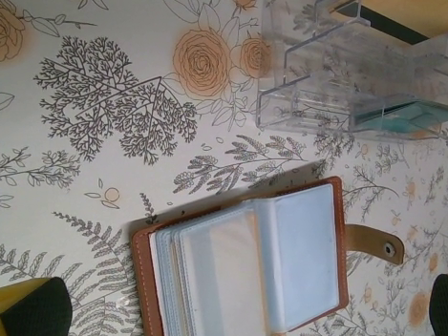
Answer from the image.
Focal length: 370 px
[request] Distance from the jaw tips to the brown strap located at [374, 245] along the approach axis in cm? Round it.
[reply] 15 centimetres
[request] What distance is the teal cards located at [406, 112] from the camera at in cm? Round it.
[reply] 29 centimetres
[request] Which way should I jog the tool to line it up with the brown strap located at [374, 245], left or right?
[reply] right
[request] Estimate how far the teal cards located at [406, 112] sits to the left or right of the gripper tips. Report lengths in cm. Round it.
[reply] right: 12 centimetres
